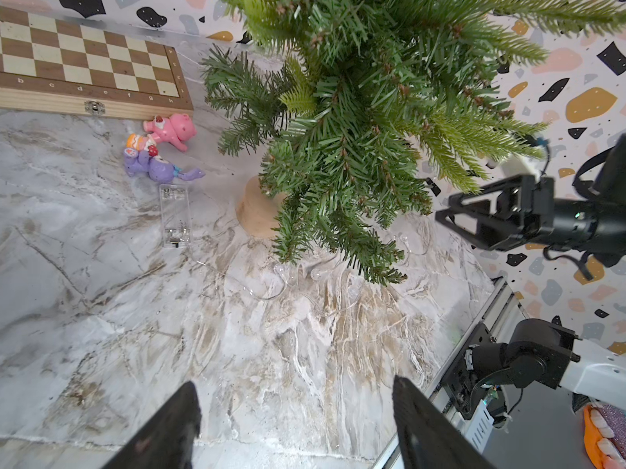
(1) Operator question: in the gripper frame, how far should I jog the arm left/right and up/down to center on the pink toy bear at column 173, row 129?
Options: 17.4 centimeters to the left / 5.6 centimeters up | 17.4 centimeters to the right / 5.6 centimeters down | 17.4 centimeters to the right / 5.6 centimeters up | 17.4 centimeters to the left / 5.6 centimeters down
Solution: 17.4 centimeters to the left / 5.6 centimeters up
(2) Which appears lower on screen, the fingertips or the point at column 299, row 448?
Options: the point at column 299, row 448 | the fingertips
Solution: the point at column 299, row 448
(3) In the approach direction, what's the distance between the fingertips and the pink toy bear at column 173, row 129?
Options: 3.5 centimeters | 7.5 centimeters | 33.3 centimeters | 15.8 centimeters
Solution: 33.3 centimeters
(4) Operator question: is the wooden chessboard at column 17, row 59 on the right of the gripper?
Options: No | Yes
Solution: No
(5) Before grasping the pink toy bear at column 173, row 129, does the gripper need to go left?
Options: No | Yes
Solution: Yes
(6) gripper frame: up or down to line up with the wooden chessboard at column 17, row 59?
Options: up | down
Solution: up
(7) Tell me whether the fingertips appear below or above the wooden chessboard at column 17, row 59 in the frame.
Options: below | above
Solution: below
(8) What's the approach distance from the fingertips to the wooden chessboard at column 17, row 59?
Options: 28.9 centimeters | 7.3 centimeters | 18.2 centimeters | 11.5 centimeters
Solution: 28.9 centimeters
